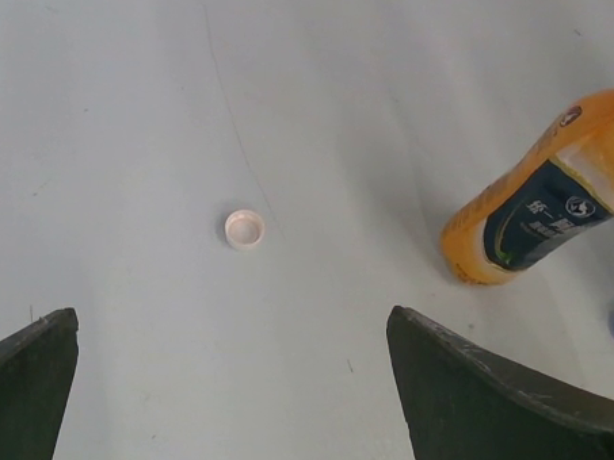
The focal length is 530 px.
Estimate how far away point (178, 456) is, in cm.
36.9
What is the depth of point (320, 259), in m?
0.432
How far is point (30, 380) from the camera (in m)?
0.118
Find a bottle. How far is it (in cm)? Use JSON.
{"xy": [601, 160], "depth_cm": 27.9}
